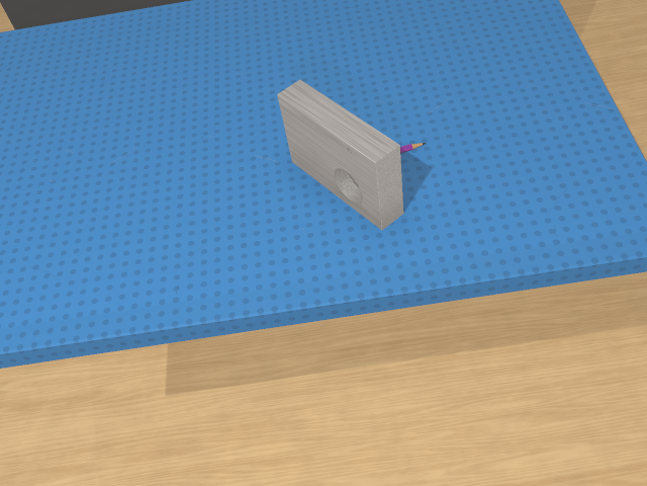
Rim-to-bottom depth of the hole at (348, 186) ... 1.8 cm
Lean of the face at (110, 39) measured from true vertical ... 90°
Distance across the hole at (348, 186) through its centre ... 4.5 cm
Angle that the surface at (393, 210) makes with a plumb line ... 0°
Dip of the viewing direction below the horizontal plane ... 51°
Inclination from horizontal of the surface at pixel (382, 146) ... 0°
